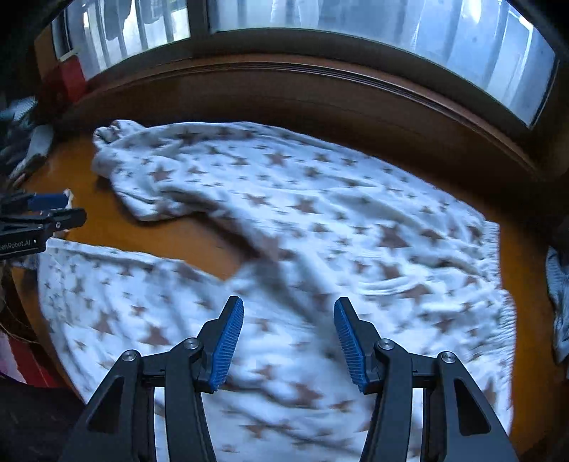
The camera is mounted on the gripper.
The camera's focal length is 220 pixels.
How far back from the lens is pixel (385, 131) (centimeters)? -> 26.9 centimeters
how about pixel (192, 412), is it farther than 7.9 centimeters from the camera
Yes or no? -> no
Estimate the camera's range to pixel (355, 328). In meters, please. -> 0.095 meters
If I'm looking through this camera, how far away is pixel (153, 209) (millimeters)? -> 202 millimeters
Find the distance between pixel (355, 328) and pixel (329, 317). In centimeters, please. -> 4.1 centimeters
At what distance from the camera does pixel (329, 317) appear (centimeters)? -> 13.4 centimeters
